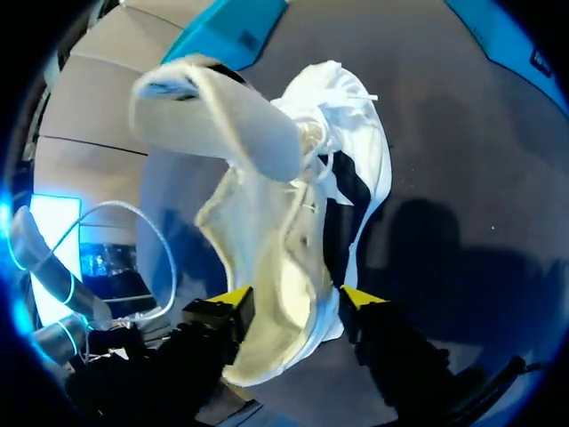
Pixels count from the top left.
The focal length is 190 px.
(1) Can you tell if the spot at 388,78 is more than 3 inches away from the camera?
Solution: yes
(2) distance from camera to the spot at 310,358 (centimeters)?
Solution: around 19 centimeters
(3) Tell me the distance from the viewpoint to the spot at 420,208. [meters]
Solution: around 0.14 meters
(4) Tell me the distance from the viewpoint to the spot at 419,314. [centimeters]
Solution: around 14 centimeters
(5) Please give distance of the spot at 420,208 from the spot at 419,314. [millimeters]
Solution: around 102 millimeters
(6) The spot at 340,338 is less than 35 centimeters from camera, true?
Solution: yes
